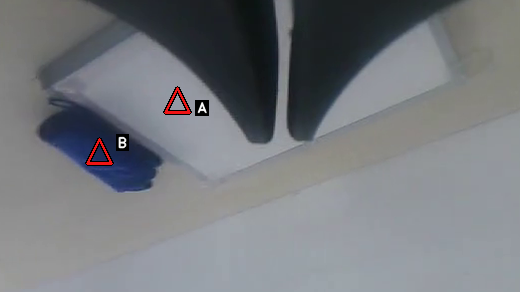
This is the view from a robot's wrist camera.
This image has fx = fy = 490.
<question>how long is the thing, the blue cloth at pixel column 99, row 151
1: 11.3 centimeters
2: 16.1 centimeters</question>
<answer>2</answer>
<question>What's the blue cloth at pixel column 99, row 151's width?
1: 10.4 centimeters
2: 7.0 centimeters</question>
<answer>2</answer>
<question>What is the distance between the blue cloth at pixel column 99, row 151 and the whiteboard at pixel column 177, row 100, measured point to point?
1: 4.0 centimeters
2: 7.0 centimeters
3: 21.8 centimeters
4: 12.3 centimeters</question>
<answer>4</answer>
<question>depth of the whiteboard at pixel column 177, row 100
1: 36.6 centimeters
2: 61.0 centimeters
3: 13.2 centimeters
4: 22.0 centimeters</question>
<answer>2</answer>
